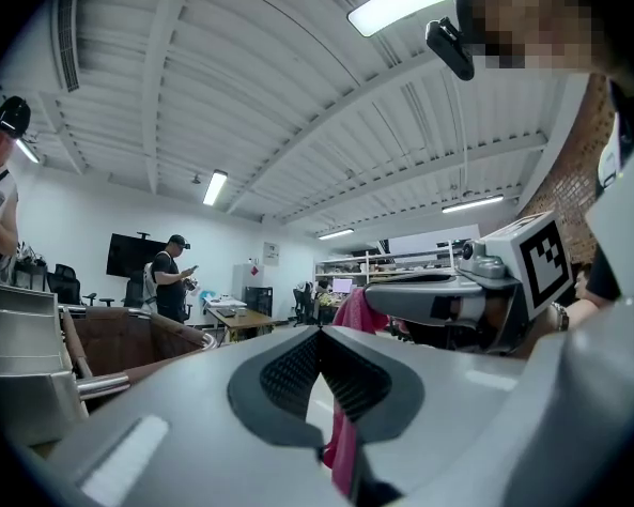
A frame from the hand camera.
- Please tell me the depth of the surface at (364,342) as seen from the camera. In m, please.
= 0.080
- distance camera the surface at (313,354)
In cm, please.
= 9.8
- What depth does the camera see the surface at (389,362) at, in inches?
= 2.4
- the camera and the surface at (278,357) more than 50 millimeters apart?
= Yes.
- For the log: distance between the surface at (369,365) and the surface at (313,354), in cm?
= 4.5
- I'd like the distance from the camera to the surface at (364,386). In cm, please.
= 6.7
